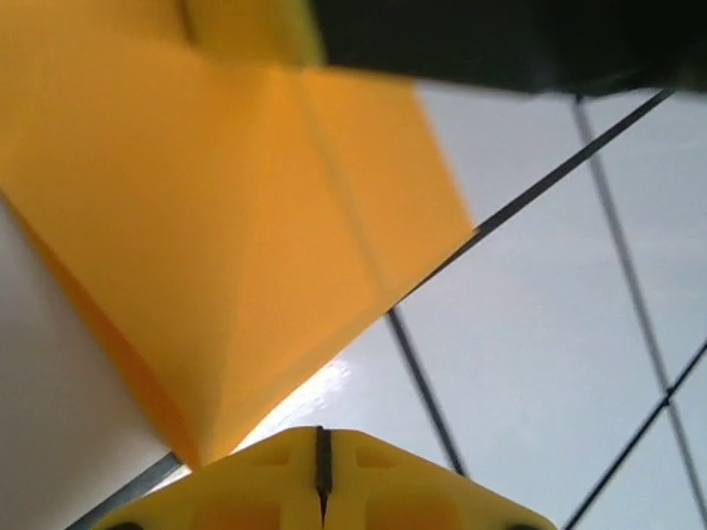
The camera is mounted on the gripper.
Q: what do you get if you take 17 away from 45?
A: you get 28.
Q: Compare the depth of the surface at (416, 483) and the surface at (15, 339); which is closer to the camera?
A: surface at (416, 483)
Q: The paper at (230, 227) is how far from the surface at (15, 339)? (in meters) Digits only.
A: 0.046
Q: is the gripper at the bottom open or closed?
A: it looks closed, with the two yellow fingers meeting in the middle.
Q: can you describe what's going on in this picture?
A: a bent sheet of orange paper hangs over or rests on a shiny pale surface crossed by dark lines, like tiles. there's a blurry dark object with a yellow part along the top, and yellow gripper fingers poke in at the bottom.
Q: Farther one, the surface at (303, 406) or the surface at (461, 83)?
A: surface at (303, 406)
Q: From where this photo was taken, how far away is the paper at (230, 227)? (in meters) Digits only.
A: 0.122
